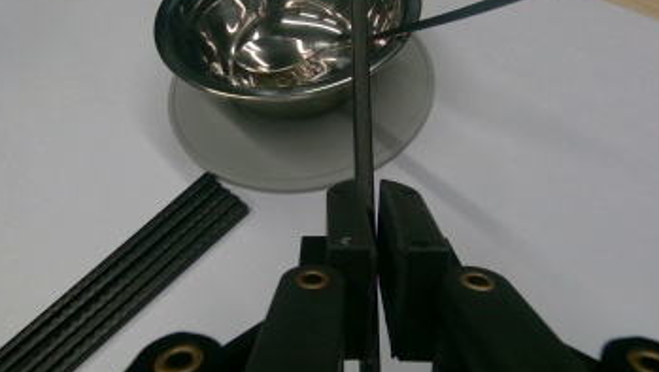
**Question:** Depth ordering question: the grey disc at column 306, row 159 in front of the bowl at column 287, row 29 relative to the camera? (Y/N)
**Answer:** Y

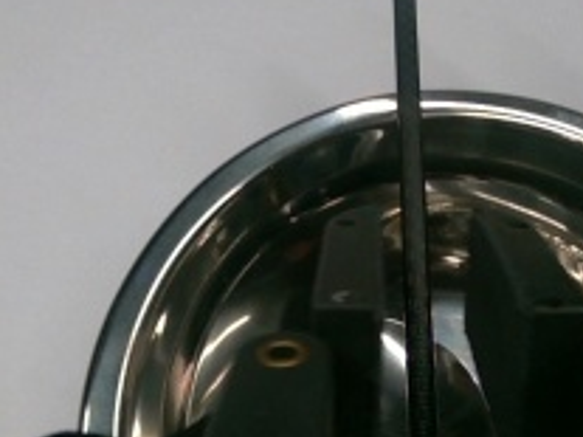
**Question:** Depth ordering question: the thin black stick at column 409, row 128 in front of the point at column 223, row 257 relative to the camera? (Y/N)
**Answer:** Y

